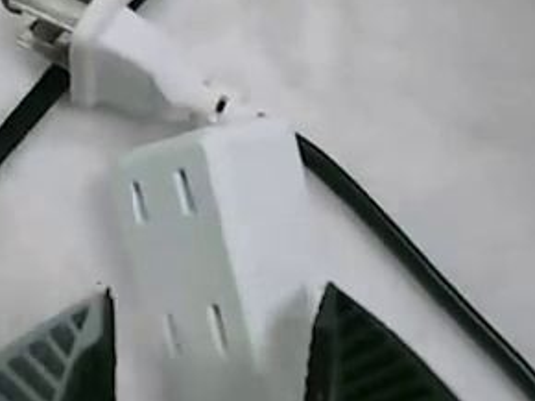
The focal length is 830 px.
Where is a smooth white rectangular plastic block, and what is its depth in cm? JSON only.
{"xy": [213, 204], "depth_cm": 13.8}
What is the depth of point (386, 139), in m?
0.15
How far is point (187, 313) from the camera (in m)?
0.15
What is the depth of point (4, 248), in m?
0.18
